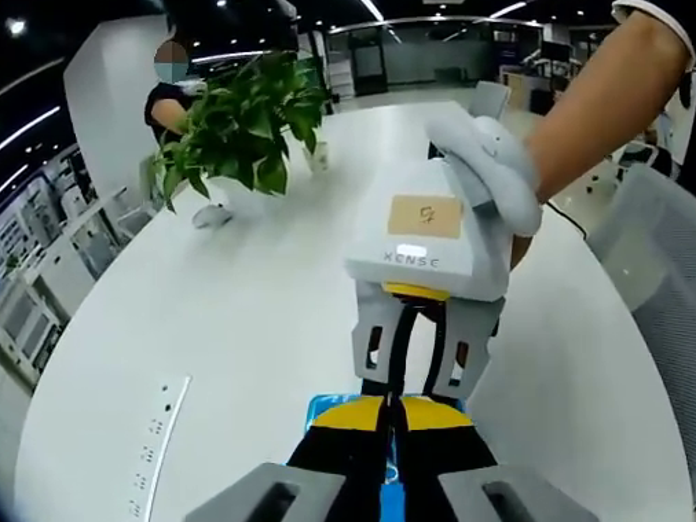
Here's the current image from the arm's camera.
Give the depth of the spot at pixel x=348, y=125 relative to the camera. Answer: approx. 122.0 centimetres
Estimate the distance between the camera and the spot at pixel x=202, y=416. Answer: approx. 27.2 centimetres
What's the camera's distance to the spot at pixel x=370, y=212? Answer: approx. 10.9 centimetres
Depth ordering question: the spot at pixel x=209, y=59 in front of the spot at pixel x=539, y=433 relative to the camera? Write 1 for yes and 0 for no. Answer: 0
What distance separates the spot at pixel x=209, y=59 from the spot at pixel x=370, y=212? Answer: approx. 623.7 centimetres
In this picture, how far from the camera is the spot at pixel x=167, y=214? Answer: approx. 86.3 centimetres
